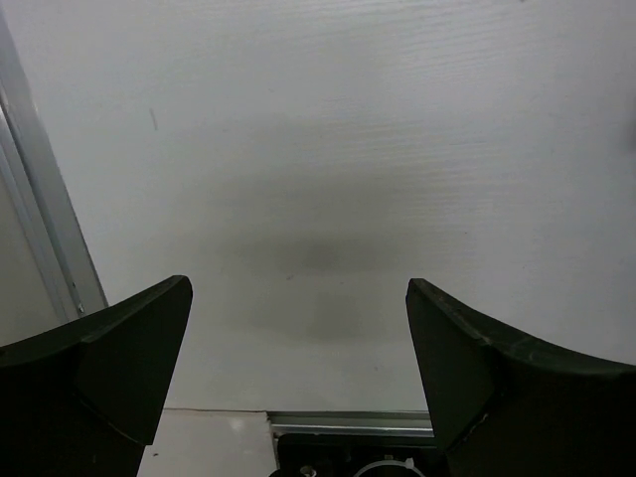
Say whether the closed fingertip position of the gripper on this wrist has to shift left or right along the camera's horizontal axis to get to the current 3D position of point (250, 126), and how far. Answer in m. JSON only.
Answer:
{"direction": "left", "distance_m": 0.032}

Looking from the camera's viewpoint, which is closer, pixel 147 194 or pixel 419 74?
pixel 419 74

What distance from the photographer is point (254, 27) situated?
0.22 meters

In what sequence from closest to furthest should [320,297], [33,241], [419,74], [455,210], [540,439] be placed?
1. [540,439]
2. [419,74]
3. [455,210]
4. [320,297]
5. [33,241]

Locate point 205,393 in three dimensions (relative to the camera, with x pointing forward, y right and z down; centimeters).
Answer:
(34.5, -9.3, 13.4)

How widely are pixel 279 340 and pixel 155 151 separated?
0.554ft

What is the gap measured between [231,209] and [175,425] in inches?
8.80

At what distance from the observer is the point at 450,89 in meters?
0.23

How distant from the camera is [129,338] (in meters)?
0.10

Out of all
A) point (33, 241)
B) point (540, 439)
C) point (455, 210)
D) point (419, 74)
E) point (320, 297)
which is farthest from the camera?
point (33, 241)

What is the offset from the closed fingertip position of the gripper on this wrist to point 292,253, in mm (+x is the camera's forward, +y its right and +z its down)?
(131, -7, -8)

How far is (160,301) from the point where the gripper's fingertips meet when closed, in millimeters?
50

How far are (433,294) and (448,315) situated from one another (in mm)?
19

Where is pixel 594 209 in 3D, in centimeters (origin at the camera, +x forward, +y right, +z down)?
(24.5, 18.1, -2.1)

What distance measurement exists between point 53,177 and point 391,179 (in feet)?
0.80

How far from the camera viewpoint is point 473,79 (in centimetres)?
22.3

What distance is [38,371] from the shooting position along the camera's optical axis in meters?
0.07

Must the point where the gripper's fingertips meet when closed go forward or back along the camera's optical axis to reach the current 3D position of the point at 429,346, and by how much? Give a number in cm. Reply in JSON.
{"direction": "back", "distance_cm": 2.9}

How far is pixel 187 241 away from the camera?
28.6cm

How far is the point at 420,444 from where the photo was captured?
0.34m

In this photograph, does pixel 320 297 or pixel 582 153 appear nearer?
pixel 582 153

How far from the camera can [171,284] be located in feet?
0.44

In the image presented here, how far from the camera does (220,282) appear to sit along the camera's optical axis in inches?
11.69

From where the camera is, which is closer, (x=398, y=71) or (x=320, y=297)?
(x=398, y=71)

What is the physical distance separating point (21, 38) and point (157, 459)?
37.0 centimetres

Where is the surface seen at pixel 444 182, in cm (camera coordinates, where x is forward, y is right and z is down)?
(24.9, 8.6, -3.8)

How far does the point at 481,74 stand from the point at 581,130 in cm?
7.0
